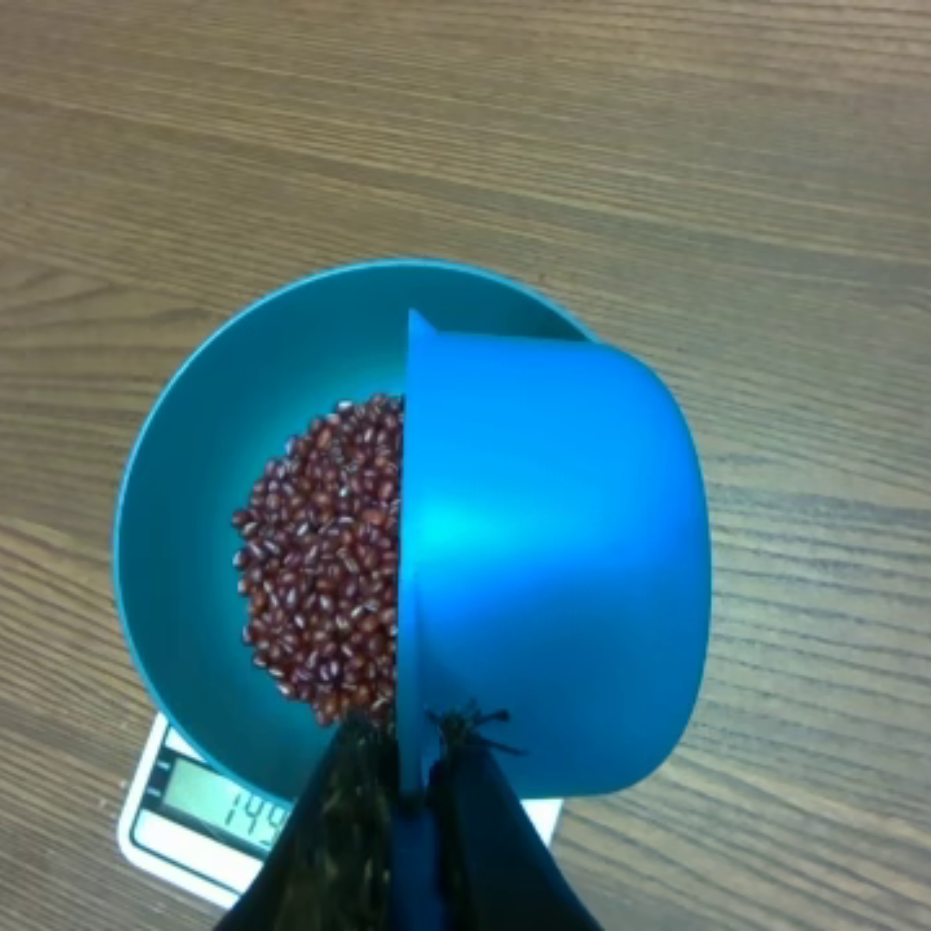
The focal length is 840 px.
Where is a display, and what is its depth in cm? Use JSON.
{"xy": [221, 808], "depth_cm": 31.2}
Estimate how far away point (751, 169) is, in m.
0.375
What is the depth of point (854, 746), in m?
0.303
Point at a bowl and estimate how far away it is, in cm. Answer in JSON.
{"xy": [187, 466], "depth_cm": 28.3}
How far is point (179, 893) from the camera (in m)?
0.319
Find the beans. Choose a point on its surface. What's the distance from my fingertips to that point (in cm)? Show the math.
Where the fingertips would meet: pixel (430, 769), depth: about 9.5 cm
Beans: pixel (303, 583), depth: about 28.9 cm
Ahead = object depth - fingertip depth = 28.9 - 9.5 = 19.4 cm
Right of the fingertips: about -4.4 cm
Down from the fingertips: about 0.7 cm
Distance = sqrt(ahead^2 + right^2 + down^2) = sqrt(19.4^2 + (-4.4)^2 + 0.7^2) = 19.9 cm
